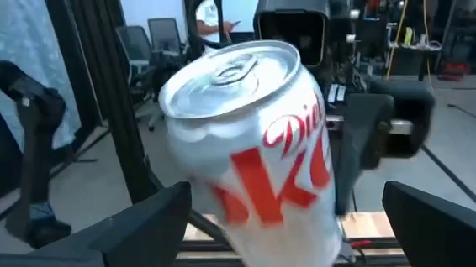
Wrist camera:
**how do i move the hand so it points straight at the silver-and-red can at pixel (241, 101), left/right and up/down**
The alignment correction needed for the silver-and-red can at pixel (241, 101) in the gripper frame is 0.019 metres left and 0.038 metres up.

